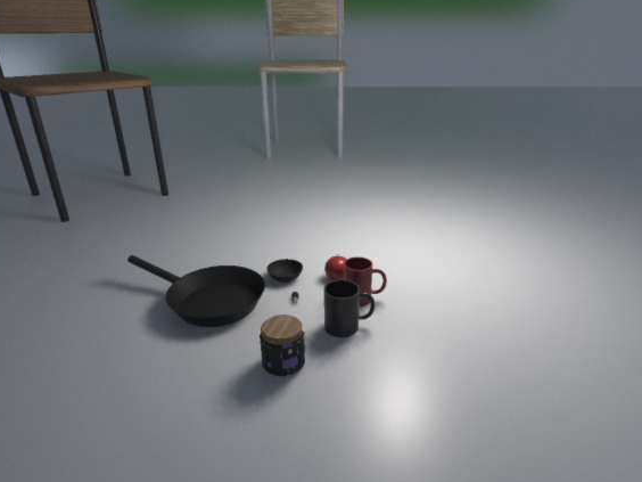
Tell me the depth offset from the mug near (344,309) to the pan near (210,293).
a. 20.0cm
b. 11.5cm
a
How far is the jar near (282,345) from where the picture was taken?
a. 85.0cm
b. 43.3cm
c. 167.0cm
a
is the point at (339,302) closer than 150cm to the camera
a. Yes
b. No
a
